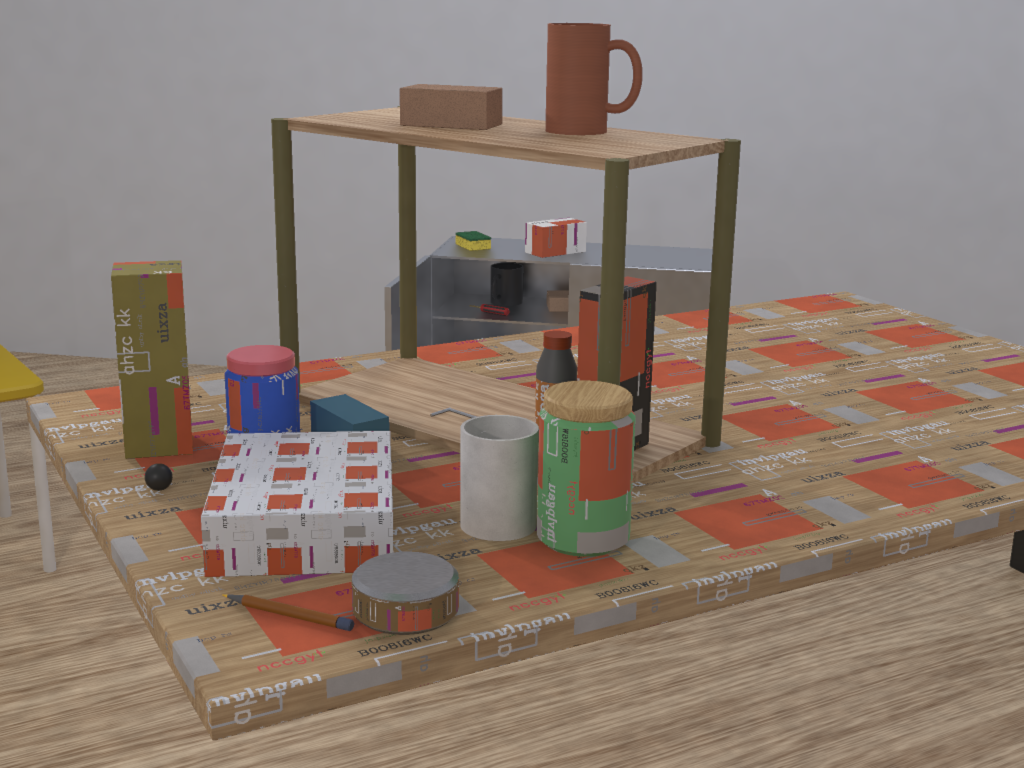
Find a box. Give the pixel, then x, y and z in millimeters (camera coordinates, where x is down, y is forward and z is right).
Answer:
(298, 504), at (103, 1121, -182)

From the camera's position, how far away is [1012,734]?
8.133 feet

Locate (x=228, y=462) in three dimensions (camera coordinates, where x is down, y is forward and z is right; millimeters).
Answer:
(72, 1213, -261)

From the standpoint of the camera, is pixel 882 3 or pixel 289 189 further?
pixel 882 3

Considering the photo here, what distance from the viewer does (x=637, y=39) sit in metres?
4.080

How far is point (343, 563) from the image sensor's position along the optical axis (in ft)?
3.673

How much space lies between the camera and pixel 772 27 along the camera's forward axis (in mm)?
3999

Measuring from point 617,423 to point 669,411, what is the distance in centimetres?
42.7

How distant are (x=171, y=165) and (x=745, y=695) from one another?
282.2 centimetres

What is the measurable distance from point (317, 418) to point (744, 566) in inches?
19.88

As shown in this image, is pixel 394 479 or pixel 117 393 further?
pixel 117 393

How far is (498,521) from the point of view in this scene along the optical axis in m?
1.185

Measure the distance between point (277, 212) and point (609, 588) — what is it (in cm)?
63.1

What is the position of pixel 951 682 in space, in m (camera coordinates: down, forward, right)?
(0.602, 2.657, 0.887)

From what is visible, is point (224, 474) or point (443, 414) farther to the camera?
point (443, 414)

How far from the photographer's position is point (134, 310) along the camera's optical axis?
1328 mm

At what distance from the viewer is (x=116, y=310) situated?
1324mm

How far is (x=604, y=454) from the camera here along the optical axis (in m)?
1.129
